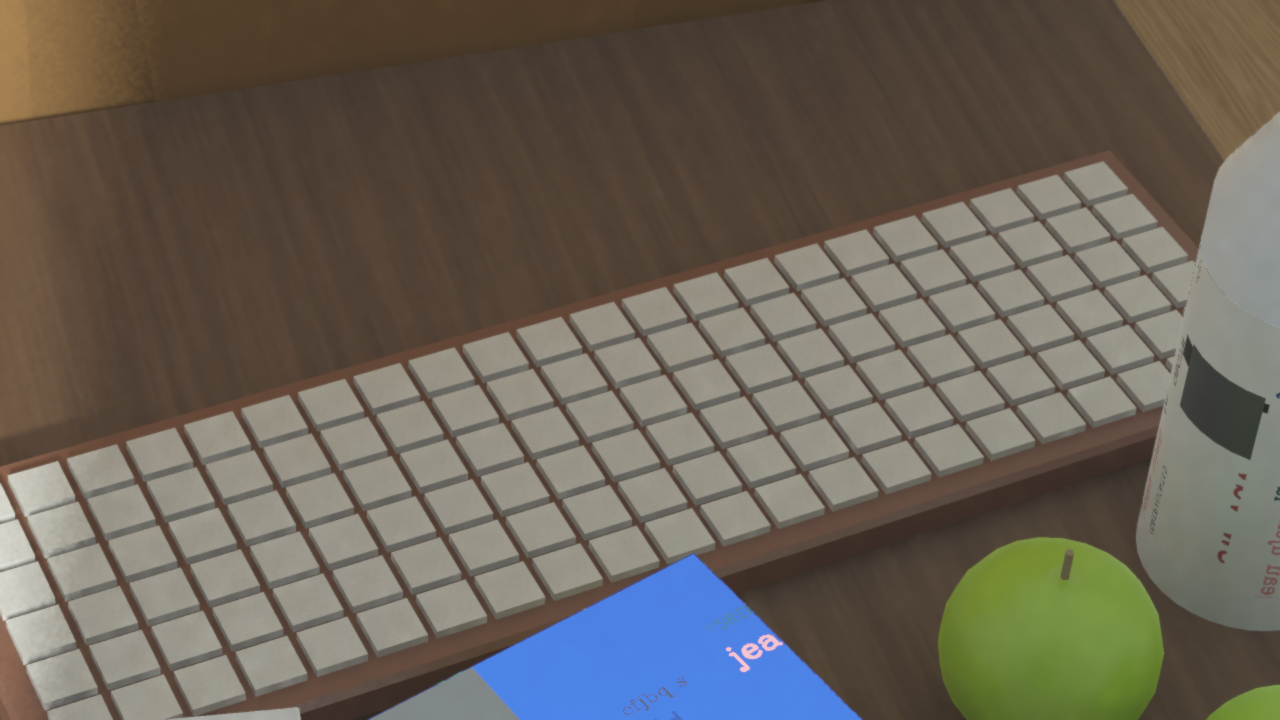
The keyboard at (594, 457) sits 101 centimeters from the camera.
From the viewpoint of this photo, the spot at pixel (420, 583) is 96 centimeters away.
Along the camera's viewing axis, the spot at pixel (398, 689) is 94 centimeters out.
